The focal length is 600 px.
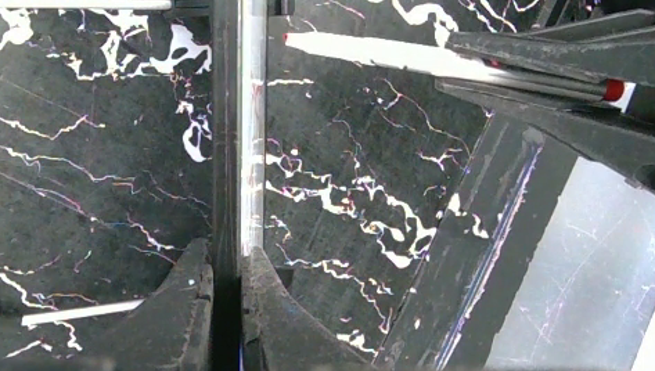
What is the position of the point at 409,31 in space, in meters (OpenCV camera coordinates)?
(0.052, -0.101, 0.405)

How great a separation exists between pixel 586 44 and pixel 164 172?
20.3 centimetres

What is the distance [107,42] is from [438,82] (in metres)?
0.158

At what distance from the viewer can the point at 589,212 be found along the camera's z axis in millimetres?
585

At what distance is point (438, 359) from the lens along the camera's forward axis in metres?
0.486

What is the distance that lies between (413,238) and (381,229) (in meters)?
0.034

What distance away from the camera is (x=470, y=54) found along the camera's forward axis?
232 millimetres

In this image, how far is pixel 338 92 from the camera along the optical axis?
1.234 feet

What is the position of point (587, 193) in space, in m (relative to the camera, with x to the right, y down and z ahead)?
(0.230, 0.007, 0.576)

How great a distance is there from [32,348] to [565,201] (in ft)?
1.477

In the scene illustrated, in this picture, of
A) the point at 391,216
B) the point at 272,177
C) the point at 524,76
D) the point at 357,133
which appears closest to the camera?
the point at 524,76

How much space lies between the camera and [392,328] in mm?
446

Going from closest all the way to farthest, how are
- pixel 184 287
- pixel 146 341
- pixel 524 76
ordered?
1. pixel 146 341
2. pixel 184 287
3. pixel 524 76

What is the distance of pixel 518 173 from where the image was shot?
506mm

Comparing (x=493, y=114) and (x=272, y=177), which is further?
(x=493, y=114)

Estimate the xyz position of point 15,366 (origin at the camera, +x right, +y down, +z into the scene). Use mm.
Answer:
(-17, 10, 31)

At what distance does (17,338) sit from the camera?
0.276 metres

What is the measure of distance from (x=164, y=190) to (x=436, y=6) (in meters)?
0.227

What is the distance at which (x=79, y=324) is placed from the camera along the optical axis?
0.968 feet

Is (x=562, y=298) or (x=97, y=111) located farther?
(x=562, y=298)

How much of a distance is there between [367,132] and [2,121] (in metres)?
0.224

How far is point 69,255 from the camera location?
286 millimetres
